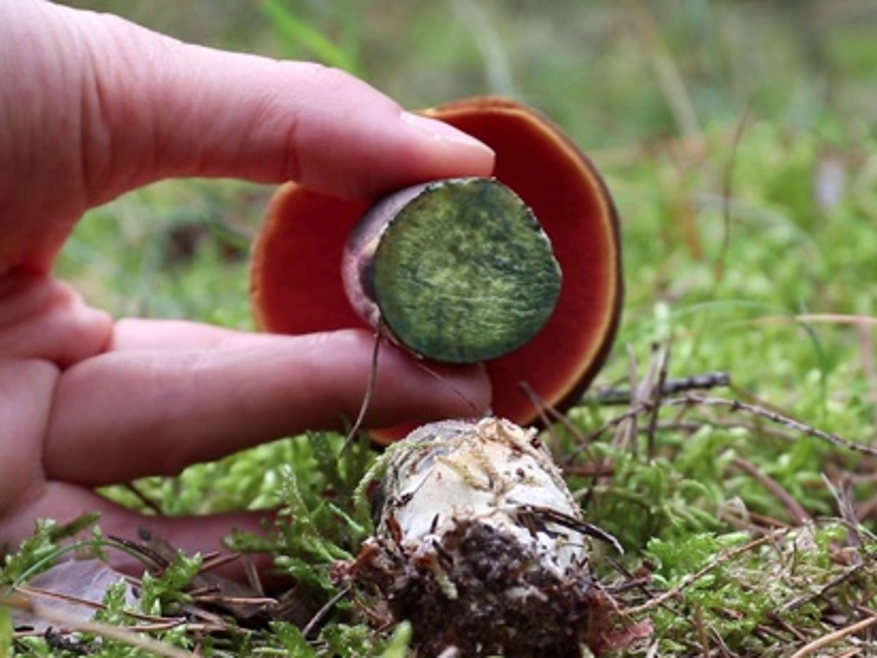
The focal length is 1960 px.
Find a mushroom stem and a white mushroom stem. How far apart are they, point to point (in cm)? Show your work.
Mushroom stem: at (452, 269), depth ≈ 35.1 cm
White mushroom stem: at (482, 492), depth ≈ 31.3 cm
Difference in the image plane ≈ 3.8 cm
Depth difference = 35.1 - 31.3 = 3.8 cm
Straight-line distance = √(difference in the image plane² + depth difference²) = √(3.8² + 3.8²) = 5.4 cm
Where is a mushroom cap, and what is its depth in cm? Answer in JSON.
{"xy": [558, 211], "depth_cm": 38.3}
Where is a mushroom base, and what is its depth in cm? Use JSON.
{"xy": [486, 597], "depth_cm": 30.0}
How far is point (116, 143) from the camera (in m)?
0.37
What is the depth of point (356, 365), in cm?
36.2
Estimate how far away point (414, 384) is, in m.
0.36
